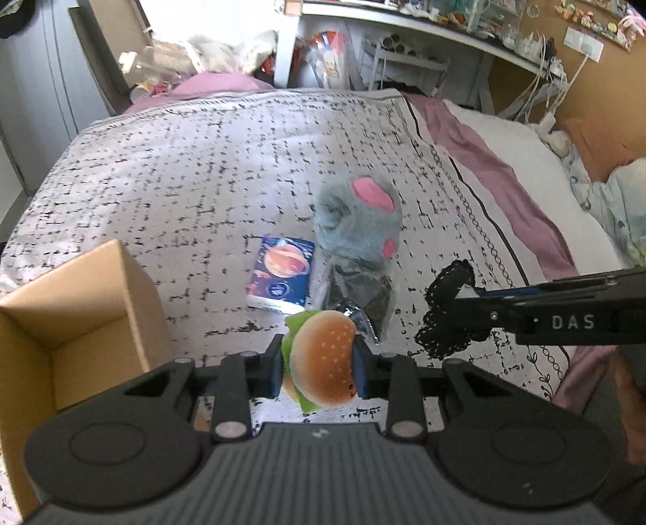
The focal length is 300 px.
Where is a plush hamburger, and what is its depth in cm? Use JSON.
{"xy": [317, 345], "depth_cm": 12.1}
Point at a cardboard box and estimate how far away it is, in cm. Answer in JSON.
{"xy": [86, 327], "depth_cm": 22.4}
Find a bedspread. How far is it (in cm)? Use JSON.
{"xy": [189, 181], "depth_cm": 38.1}
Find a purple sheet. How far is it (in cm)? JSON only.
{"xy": [532, 226], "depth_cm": 36.2}
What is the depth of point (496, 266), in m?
0.340
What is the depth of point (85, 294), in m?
0.203
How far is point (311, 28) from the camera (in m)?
0.815
